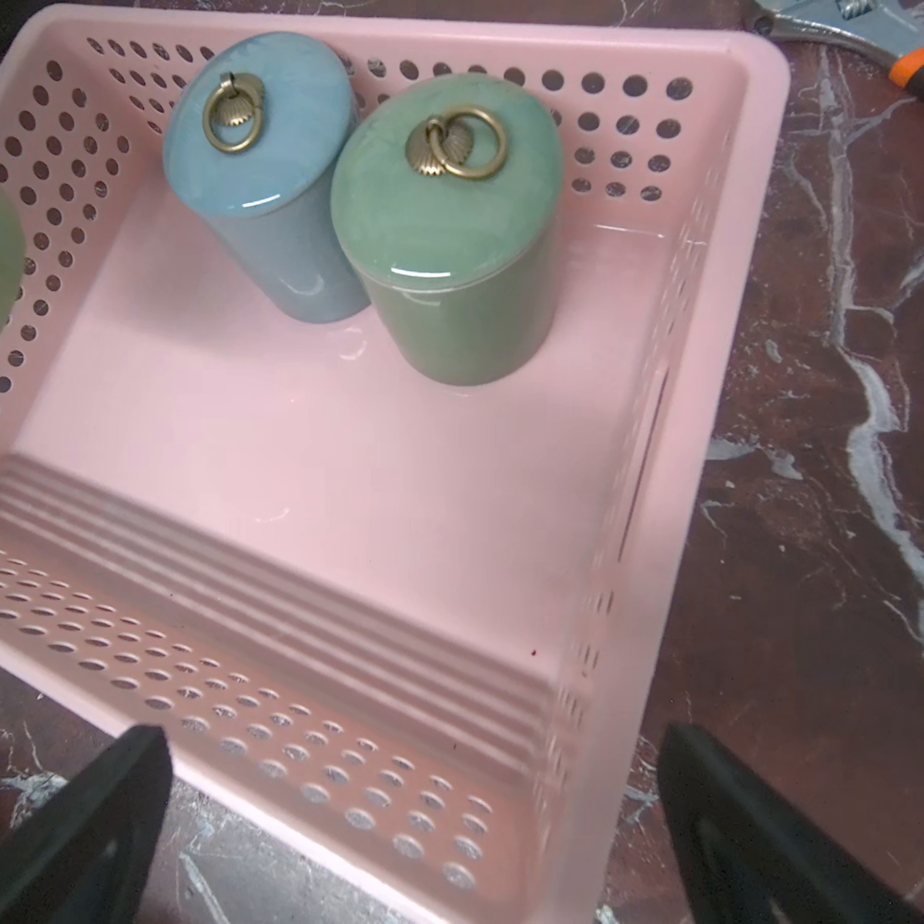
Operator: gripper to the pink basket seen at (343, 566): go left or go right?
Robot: Left.
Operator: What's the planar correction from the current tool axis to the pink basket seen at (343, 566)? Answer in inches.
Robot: The in-plane displacement from the gripper axis to the pink basket seen at (343, 566) amounts to 1.3 inches left and 2.3 inches down.
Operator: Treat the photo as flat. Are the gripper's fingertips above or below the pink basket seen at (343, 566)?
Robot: The gripper's fingertips appear below the pink basket seen at (343, 566) in the photo.
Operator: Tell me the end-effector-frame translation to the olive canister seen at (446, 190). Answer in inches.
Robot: You'd move 0.4 inches right, 3.3 inches up and 4.6 inches forward.
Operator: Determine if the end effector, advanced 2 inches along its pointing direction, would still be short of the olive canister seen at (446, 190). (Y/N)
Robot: Y.
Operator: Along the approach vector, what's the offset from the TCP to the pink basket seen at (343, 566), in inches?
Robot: Looks like 5.0 inches.
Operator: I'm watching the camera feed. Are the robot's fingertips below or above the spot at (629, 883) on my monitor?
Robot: The robot's fingertips appear above the spot at (629, 883) in the 2D image.
